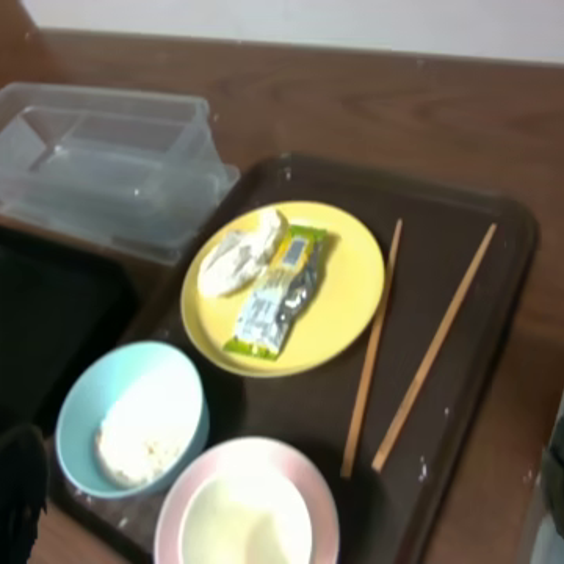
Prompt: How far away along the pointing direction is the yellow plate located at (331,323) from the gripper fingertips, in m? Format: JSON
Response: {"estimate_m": 0.305}

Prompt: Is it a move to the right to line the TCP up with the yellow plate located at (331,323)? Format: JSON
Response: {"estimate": true}

